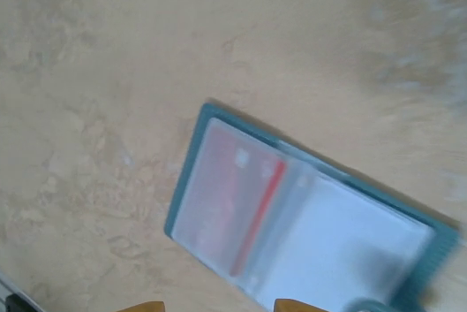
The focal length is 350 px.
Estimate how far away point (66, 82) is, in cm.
30.9
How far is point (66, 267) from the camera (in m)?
0.360
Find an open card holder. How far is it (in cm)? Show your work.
Pixel: (335, 247)
Opposite edges: (180, 173), (423, 297)
Size in pixels = sqrt((423 - 180)**2 + (297 - 173)**2) = 273 px
True size ~ 16.1 cm
Distance = focal length * true size / size in pixels = 350 * 16.1 / 273 = 20.6 cm
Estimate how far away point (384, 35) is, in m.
0.166
